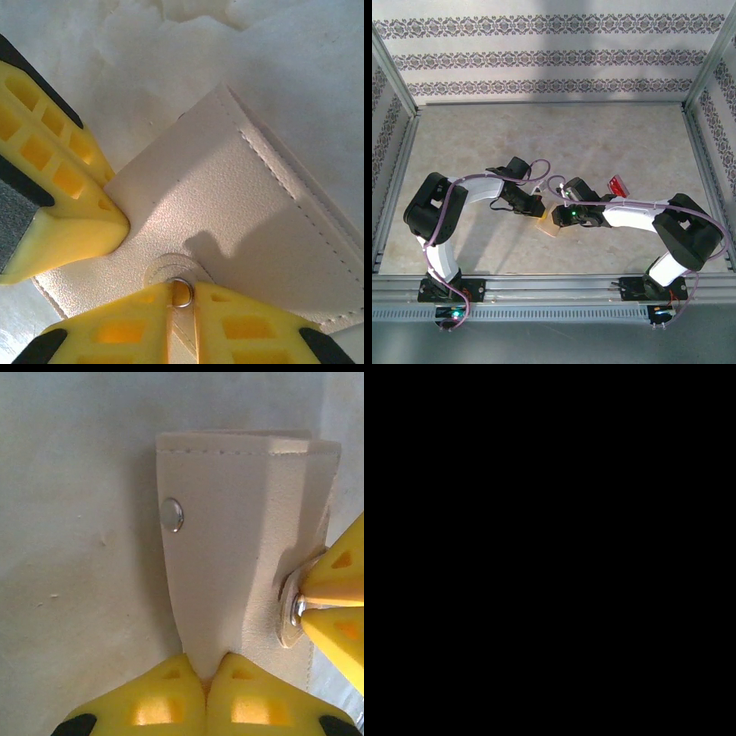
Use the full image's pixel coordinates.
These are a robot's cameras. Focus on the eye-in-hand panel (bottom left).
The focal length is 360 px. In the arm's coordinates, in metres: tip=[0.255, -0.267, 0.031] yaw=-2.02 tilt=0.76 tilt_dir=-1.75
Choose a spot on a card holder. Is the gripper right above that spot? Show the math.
Card holder: pixel (227, 527)
Spot straight below the gripper: (165, 650)
Offset right in the picture ~ -0.001 m
Offset up in the picture ~ 0.042 m
Picture right, in the arm's axes = (cos(yaw), sin(yaw)) = (cos(-2.02), sin(-2.02)) = (-0.434, -0.901)
Picture up, in the arm's axes = (-sin(yaw), cos(yaw)) = (0.901, -0.434)
Move = offset right * picture right + offset up * picture up = -0.001 * (-0.434, -0.901) + 0.042 * (0.901, -0.434) = (0.038, -0.017) m
New position = tip + move = (0.255, -0.267) + (0.038, -0.017) = (0.293, -0.284) m
Distance to move = sqrt(0.038**2 + (-0.017)**2) = 0.042 m
Lined up (within 0.02 m)? 0.042 >= 0.02, so no
